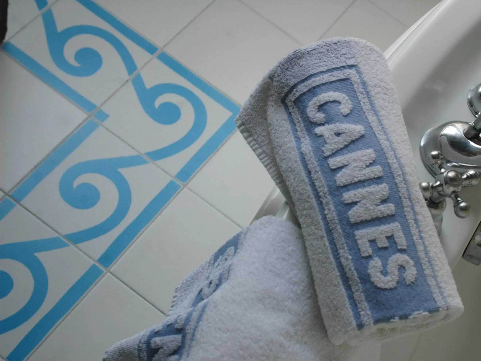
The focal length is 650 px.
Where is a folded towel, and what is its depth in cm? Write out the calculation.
Pixel: (351, 189)
Endpoints: (301, 49), (404, 331)
Apparent size = √((404 - 301)² + (331 - 49)²) = 300 px
True size ≈ 26.4 cm
Depth = focal length · true size / apparent size = 650 · 26.4 / 300 = 57.2 cm
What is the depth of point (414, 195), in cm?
56.4
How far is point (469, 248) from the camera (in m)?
0.67
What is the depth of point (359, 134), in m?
0.58
